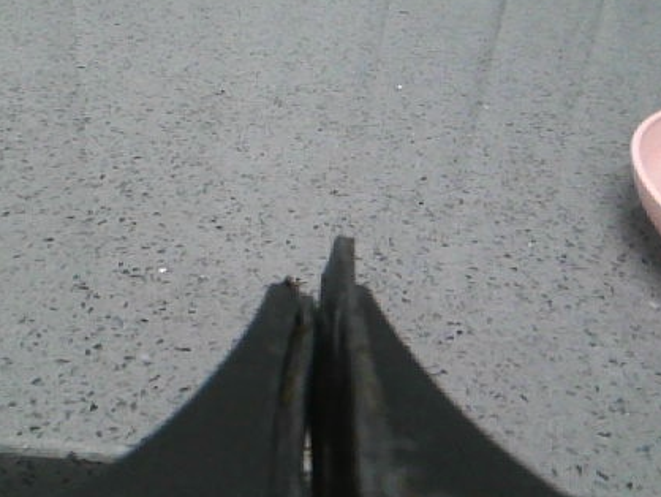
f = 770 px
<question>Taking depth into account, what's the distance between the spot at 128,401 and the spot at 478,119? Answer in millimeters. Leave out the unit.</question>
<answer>230</answer>
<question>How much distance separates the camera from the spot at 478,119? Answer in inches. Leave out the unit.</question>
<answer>14</answer>
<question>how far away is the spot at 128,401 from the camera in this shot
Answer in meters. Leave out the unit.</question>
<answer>0.20</answer>
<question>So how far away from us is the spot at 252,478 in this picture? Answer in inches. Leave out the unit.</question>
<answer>3</answer>
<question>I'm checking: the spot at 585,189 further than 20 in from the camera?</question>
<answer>no</answer>
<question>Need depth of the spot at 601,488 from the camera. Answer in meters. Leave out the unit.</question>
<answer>0.19</answer>
